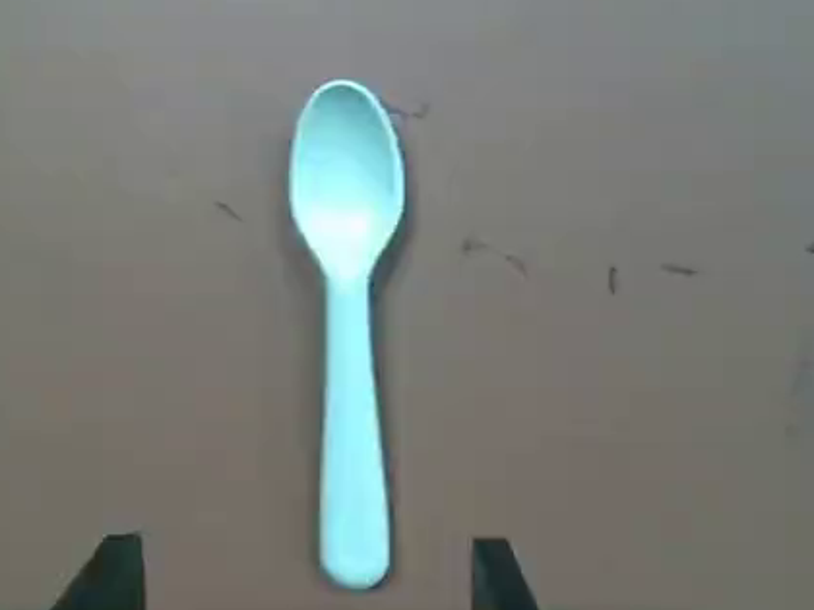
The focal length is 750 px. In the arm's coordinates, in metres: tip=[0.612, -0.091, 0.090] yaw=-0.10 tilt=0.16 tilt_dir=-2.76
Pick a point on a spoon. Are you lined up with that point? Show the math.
Spoon: pixel (347, 188)
Spot straight below the gripper: (360, 429)
Error right in the picture: about -0.003 m
Error up in the picture: about 0.073 m
Picture right, in the arm's axes = (cos(yaw), sin(yaw)) = (cos(-0.10), sin(-0.10)) = (0.995, -0.100)
Picture up, in the arm's axes = (-sin(yaw), cos(yaw)) = (0.100, 0.995)
Move = error right * picture right + error up * picture up = -0.003 * (0.995, -0.100) + 0.073 * (0.100, 0.995) = (0.004, 0.073) m
New position = tip + move = (0.612, -0.091) + (0.004, 0.073) = (0.616, -0.018) m
Length of the move = sqrt(0.004^2 + 0.073^2) = 0.073 m
Lined up (within 0.02 m)? 0.073 >= 0.02, so no
